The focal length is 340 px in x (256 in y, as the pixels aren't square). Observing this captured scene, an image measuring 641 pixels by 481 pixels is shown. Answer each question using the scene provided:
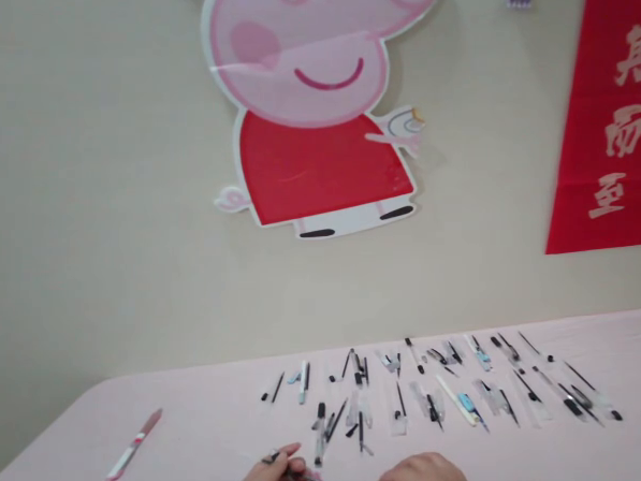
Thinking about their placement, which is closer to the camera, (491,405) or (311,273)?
(491,405)

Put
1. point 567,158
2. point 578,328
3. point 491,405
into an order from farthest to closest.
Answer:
1. point 578,328
2. point 567,158
3. point 491,405

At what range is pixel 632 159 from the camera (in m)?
0.477

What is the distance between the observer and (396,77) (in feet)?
1.492

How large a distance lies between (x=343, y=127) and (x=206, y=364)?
0.612 metres

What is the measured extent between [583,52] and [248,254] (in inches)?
22.95

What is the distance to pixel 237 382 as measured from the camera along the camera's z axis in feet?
1.944

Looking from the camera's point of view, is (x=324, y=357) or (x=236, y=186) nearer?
(x=236, y=186)

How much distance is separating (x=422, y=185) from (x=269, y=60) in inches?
10.57

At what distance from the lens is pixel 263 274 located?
1.915 ft

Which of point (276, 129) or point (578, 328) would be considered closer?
point (276, 129)

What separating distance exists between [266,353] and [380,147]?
528mm

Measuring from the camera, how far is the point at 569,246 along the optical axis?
54.0 cm

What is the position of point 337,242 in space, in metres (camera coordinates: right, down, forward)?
(0.030, 0.005, 0.554)

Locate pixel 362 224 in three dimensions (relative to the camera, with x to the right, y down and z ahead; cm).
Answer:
(6.7, -3.2, 53.7)

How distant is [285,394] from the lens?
0.534m

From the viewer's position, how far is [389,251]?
1.837 feet

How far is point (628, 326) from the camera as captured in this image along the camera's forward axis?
53.9 centimetres

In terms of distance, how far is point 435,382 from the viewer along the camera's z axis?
489mm

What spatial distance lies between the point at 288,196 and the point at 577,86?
1.435 ft

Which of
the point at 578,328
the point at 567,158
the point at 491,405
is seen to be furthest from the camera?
the point at 578,328

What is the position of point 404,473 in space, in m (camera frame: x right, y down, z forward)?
(0.085, 0.325, 0.305)

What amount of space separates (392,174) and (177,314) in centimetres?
47.6
